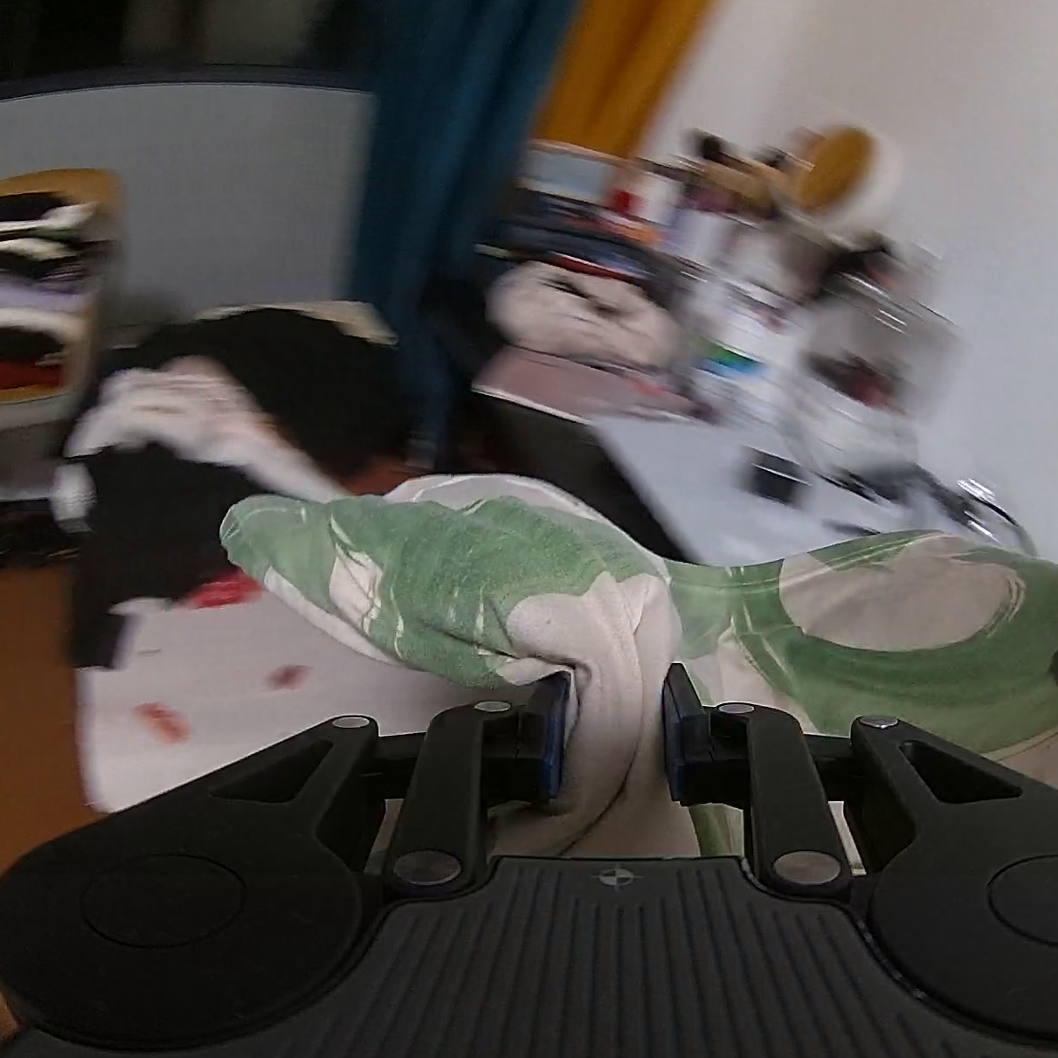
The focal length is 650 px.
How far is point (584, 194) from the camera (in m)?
1.172
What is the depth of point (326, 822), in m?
0.066
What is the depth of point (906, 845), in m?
0.064
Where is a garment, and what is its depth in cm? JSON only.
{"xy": [550, 309], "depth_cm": 87.7}
